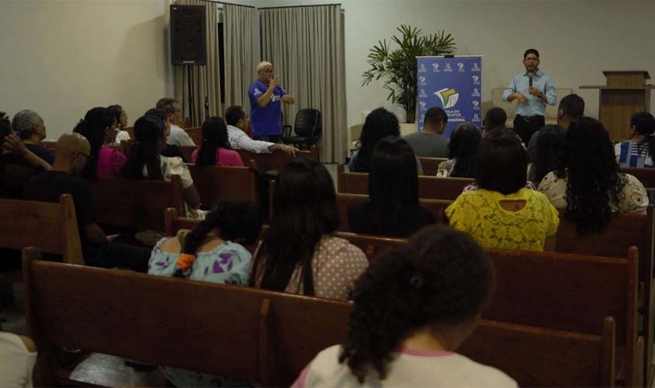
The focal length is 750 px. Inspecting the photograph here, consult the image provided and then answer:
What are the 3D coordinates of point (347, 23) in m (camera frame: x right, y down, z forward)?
(0.29, -2.44, 10.83)

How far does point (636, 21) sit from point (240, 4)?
17.4 feet

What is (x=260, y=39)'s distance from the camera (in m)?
11.1

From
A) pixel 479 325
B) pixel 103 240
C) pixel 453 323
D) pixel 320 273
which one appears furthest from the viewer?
pixel 103 240

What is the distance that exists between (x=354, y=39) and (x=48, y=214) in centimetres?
802

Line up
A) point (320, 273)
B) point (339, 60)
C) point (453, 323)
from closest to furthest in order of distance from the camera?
point (453, 323)
point (320, 273)
point (339, 60)

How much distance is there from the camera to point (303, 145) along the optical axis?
33.6 feet

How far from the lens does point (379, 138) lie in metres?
4.44

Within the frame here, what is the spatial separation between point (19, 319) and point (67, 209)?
1162 mm

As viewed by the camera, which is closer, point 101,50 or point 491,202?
point 491,202

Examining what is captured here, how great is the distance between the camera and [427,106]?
349 inches

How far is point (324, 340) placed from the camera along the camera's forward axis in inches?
82.1

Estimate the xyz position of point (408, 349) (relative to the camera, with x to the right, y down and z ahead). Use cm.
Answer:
(14, 26, 128)

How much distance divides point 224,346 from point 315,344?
0.29 m

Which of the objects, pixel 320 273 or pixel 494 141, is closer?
pixel 320 273

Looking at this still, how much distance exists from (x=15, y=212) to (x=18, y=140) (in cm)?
110

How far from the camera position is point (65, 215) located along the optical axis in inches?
128

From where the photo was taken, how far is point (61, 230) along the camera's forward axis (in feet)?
10.8

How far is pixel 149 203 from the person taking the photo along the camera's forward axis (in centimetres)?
420

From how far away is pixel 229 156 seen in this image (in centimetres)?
511

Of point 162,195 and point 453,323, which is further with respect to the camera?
point 162,195

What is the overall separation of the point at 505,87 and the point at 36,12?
235 inches

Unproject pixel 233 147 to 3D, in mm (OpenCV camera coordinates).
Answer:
(-734, -361, 5902)
